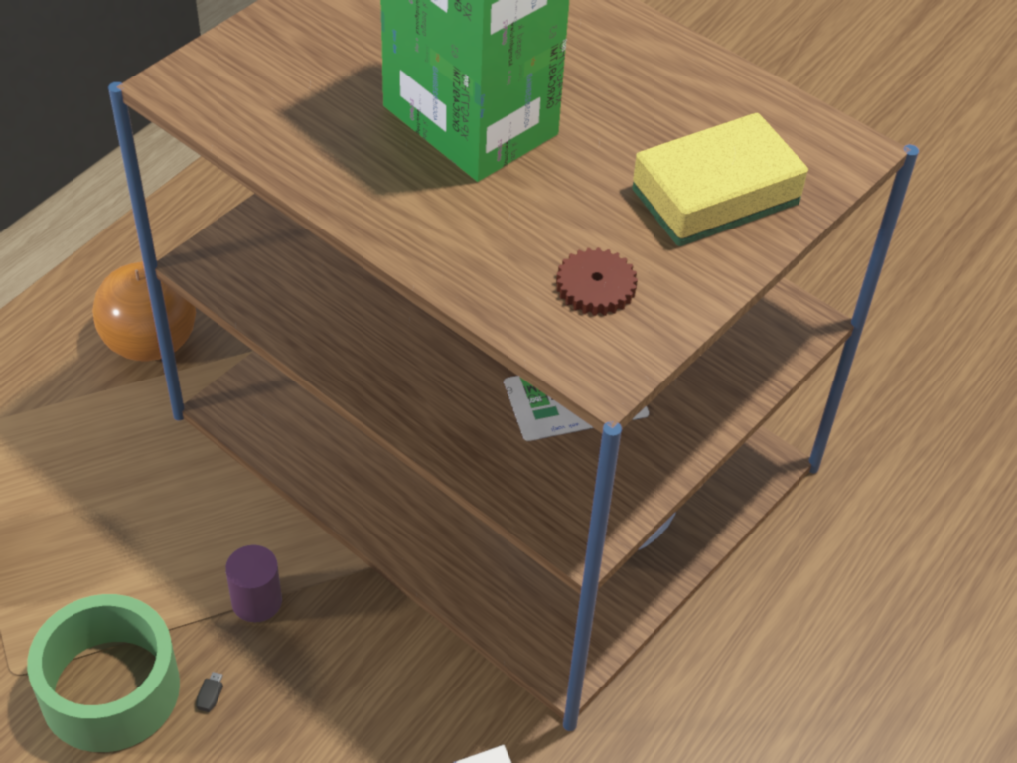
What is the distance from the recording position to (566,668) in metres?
1.131

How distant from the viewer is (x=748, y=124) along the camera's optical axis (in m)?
0.970

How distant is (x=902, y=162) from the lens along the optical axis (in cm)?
100.5

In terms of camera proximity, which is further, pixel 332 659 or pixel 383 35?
pixel 332 659

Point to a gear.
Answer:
[596, 281]

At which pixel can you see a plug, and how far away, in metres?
(210, 692), 1.112 metres

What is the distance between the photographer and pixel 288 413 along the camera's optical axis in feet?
4.148

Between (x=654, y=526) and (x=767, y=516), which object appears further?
(x=767, y=516)

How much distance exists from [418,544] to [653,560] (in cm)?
17.3

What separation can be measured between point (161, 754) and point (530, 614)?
0.272 meters

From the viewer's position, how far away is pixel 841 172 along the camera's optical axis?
990 millimetres

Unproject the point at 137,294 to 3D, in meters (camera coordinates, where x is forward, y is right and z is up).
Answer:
(1.257, -0.288, 0.068)

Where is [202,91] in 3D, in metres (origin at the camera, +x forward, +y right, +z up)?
(1.015, -0.192, 0.182)

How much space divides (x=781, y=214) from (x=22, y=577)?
0.605 metres

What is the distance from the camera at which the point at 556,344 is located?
0.893 metres

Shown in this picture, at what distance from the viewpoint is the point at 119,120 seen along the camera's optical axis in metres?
1.029

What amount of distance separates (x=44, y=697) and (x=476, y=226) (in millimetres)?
427

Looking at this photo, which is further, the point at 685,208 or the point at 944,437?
the point at 944,437

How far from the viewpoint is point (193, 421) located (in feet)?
4.129
